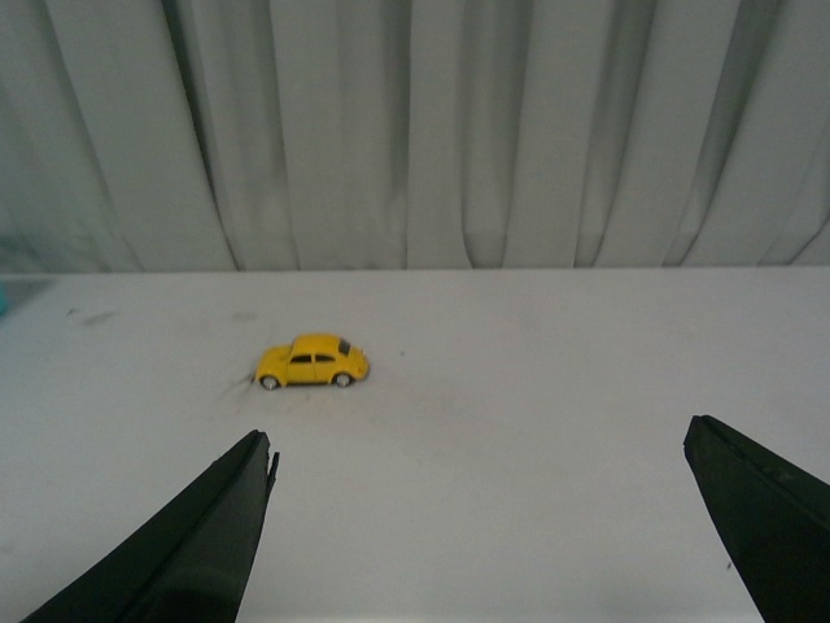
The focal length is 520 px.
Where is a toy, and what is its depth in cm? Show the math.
Location: (318, 357)
Opposite edges: (259, 363), (366, 359)
Size in pixels = sqrt((366 - 259)^2 + (363 - 359)^2) = 107 px
Actual size: about 10.6 cm
Distance = focal length * actual size / size in pixels = 520 * 10.6 / 107 = 51.5 cm
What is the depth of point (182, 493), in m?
0.081
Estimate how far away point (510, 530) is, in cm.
38.0
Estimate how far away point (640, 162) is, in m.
0.603
